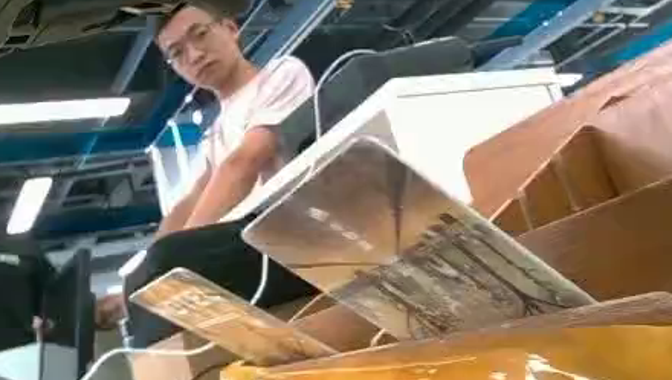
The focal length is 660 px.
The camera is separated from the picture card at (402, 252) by 11.8 cm.
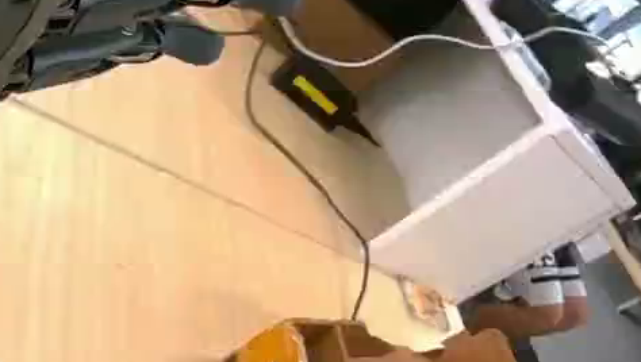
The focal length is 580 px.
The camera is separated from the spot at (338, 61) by 84.2 cm.
